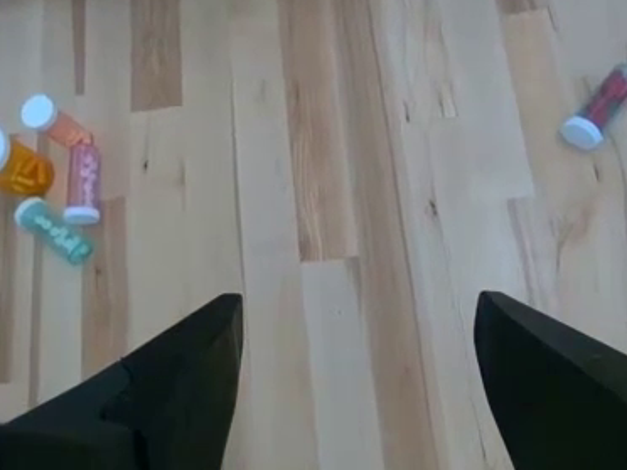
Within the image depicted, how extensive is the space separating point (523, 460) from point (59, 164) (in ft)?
1.492

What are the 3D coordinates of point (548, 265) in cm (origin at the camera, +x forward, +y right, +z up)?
(38.0, 16.4, -2.1)

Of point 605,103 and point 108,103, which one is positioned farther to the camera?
point 108,103

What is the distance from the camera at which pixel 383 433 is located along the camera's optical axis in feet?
1.222

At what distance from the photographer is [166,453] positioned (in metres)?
0.067

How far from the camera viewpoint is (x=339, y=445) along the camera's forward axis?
1.230 feet

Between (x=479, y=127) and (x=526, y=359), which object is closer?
(x=526, y=359)

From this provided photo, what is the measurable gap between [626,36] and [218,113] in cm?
32.2

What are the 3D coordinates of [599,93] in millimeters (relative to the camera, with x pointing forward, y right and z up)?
(393, 208, 103)

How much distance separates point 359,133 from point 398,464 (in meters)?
0.240

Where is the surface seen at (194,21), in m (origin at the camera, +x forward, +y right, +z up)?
(0.468, -0.104, 0.187)

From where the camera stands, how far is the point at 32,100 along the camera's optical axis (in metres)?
0.401

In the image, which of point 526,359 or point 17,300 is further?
point 17,300

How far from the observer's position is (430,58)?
1.402 ft

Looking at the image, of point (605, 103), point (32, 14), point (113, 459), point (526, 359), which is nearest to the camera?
point (113, 459)

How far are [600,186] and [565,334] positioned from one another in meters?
0.349

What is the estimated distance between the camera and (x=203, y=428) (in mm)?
80

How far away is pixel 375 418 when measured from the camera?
37.6 cm

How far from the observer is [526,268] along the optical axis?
15.03 inches

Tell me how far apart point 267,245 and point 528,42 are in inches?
10.07

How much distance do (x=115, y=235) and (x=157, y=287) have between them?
0.058m

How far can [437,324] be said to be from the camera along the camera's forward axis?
1.256 ft

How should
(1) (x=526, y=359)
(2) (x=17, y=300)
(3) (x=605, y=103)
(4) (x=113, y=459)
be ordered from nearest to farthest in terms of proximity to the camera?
1. (4) (x=113, y=459)
2. (1) (x=526, y=359)
3. (3) (x=605, y=103)
4. (2) (x=17, y=300)
